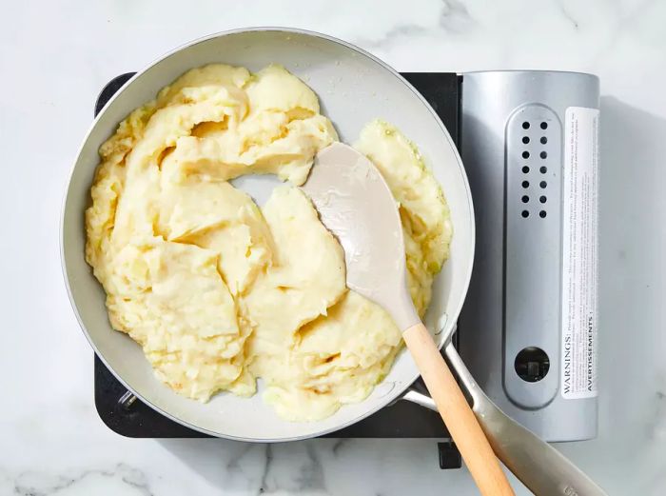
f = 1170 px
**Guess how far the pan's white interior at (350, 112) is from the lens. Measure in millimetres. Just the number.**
763

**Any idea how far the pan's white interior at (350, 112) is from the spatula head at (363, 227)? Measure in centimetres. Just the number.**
8.1

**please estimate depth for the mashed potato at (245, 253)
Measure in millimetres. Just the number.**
736

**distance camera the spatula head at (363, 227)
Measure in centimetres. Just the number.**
73.3

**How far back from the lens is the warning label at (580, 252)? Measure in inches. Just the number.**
30.1

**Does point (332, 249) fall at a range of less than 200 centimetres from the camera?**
Yes

